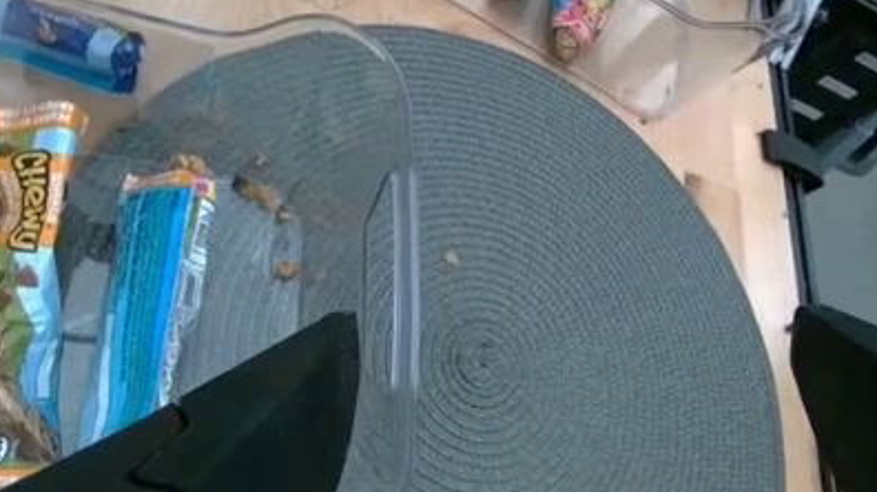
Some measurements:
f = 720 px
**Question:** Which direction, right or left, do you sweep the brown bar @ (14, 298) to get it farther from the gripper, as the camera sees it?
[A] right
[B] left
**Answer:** B

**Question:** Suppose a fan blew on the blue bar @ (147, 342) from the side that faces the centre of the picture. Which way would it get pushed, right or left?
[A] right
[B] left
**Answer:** B

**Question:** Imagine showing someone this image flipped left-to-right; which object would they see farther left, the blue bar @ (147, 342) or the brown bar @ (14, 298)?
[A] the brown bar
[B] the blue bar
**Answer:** B

